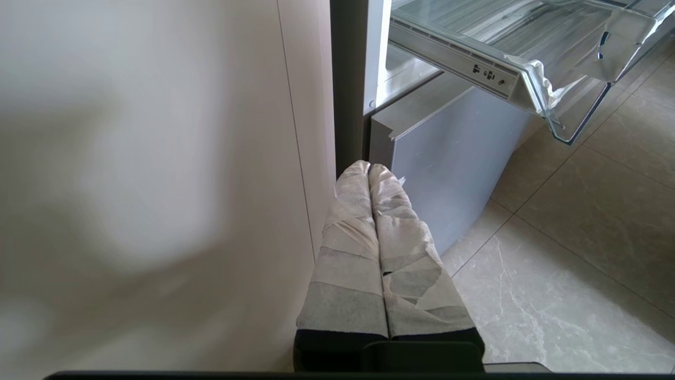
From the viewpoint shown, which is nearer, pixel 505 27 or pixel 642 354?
pixel 505 27

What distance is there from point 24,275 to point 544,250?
4.690 ft

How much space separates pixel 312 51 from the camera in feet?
1.308

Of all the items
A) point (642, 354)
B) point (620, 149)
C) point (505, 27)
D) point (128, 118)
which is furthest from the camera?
point (620, 149)

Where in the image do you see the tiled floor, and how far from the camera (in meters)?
(580,238), 1.299 meters

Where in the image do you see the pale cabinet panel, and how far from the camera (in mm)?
[158, 185], 364 mm

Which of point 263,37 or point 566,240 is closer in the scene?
point 263,37

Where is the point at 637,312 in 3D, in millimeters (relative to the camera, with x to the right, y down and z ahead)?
(991, 396, 1137)

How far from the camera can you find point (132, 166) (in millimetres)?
331

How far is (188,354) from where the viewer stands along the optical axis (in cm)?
61.3

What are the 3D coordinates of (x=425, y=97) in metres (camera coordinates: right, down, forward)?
(0.138, -0.148, 0.538)

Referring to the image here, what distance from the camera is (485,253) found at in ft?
4.166

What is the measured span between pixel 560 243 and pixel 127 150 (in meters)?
1.432

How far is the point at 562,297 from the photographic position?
1169mm

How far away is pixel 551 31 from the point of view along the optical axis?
2.199ft

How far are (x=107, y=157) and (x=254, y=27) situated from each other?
180 millimetres

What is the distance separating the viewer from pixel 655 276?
3.959 feet

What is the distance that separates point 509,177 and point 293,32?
1.363 metres

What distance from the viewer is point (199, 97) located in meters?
0.336
